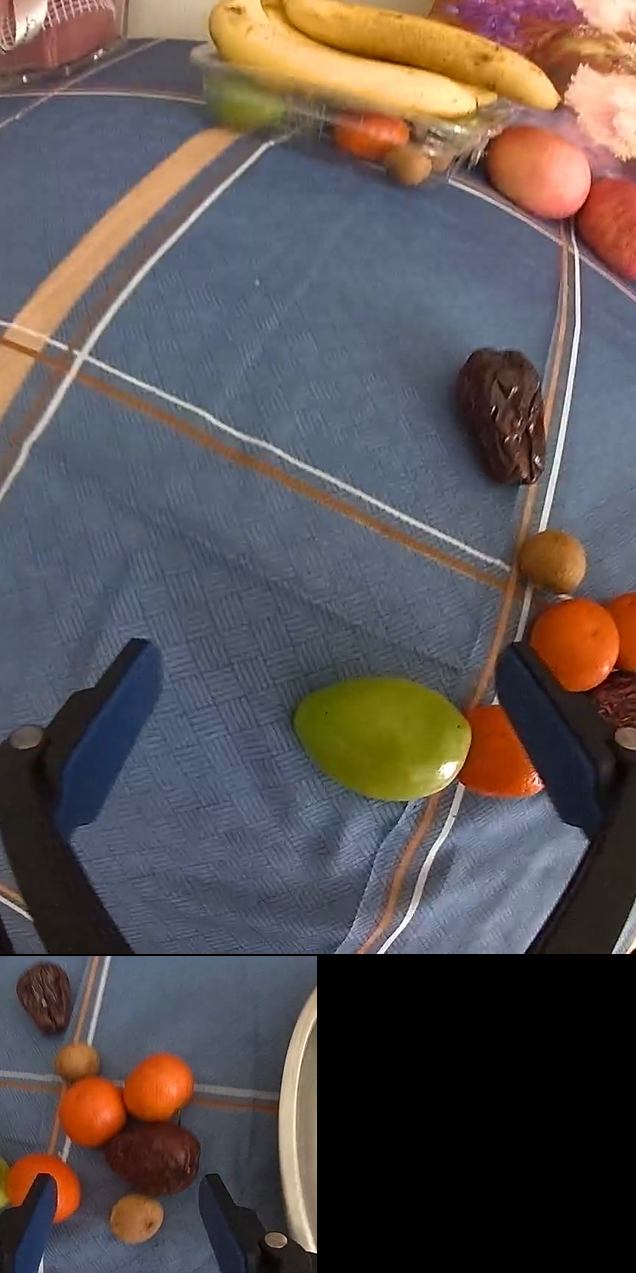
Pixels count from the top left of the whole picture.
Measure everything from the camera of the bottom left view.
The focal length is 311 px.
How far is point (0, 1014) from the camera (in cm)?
22.7
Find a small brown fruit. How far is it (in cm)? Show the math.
Location: (135, 1218)
Opposite edges: (110, 1213), (161, 1225)
Size in pixels = √((161 − 110)² + (1225 − 1213)²) = 52 px
Real size ≈ 2.5 cm
Distance = focal length × real size / size in pixels = 311 × 2.5 / 52 = 15.0 cm
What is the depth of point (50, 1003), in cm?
19.2
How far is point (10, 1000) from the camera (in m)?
0.23
